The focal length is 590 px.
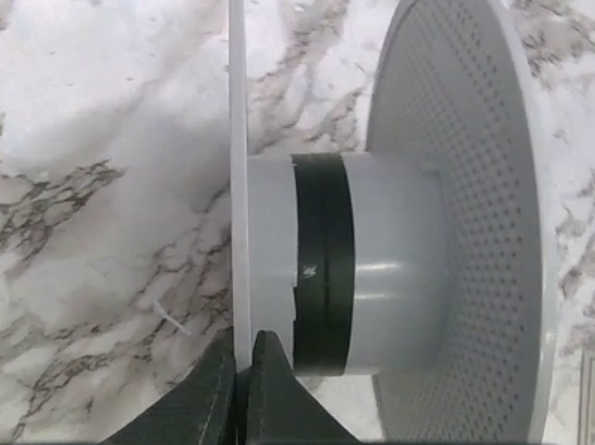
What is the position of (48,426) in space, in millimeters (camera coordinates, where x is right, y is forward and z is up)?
(-115, 259, -94)

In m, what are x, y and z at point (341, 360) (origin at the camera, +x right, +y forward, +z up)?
(0.014, 0.186, -0.044)

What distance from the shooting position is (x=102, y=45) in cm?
28.7

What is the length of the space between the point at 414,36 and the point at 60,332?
198 millimetres

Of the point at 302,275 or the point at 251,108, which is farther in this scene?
the point at 251,108

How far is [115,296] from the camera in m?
0.280

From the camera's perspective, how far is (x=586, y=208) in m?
0.462

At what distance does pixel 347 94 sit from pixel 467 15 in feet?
0.629

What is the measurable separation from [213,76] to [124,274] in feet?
0.373

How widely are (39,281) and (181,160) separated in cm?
9.2

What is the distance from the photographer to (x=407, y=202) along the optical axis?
18.0cm

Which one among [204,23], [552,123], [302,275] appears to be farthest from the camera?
[552,123]

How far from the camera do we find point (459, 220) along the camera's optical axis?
0.547 feet

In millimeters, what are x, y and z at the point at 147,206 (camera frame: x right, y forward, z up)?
(-75, 291, 8)

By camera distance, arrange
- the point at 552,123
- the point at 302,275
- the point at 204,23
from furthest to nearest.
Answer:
the point at 552,123 → the point at 204,23 → the point at 302,275

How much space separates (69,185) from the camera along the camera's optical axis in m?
0.273

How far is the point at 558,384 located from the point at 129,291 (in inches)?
12.96

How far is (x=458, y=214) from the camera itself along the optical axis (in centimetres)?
16.8

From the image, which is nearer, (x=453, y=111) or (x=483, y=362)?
(x=483, y=362)

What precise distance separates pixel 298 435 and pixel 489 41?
0.384 ft

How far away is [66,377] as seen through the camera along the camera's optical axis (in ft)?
0.870

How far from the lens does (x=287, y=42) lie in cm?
33.8
